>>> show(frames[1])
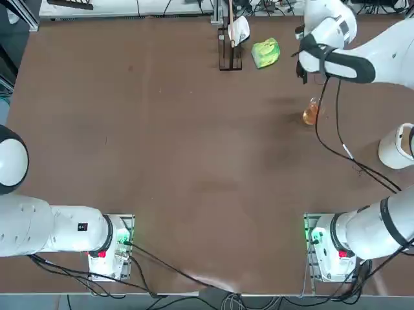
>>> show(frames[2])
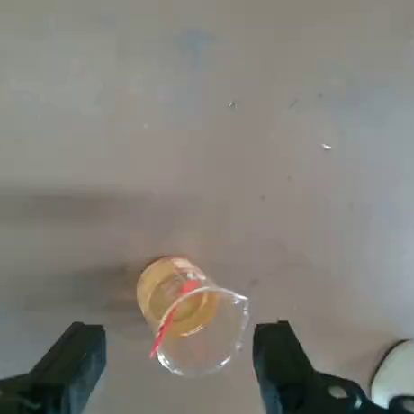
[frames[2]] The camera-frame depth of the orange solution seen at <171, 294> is 11 inches.
